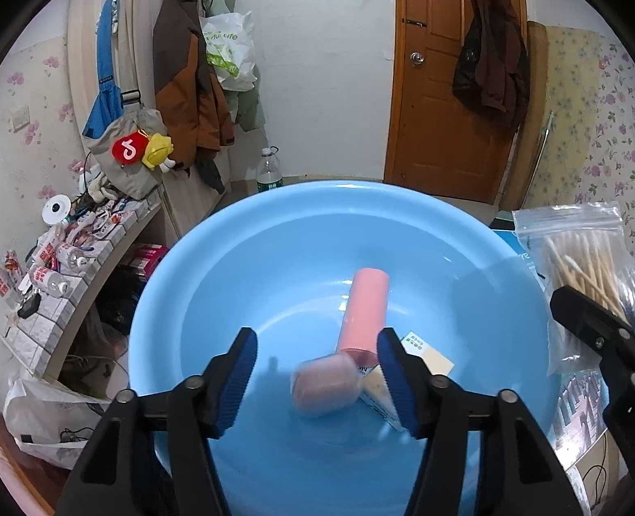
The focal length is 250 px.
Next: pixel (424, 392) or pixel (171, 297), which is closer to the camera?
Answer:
Pixel (424, 392).
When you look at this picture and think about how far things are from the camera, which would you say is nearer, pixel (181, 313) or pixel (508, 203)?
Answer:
Pixel (181, 313).
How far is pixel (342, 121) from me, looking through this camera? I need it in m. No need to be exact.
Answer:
Approx. 1.3 m.
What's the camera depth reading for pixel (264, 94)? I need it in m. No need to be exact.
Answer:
Approx. 1.2 m.
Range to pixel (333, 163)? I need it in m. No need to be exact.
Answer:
Approx. 1.5 m.
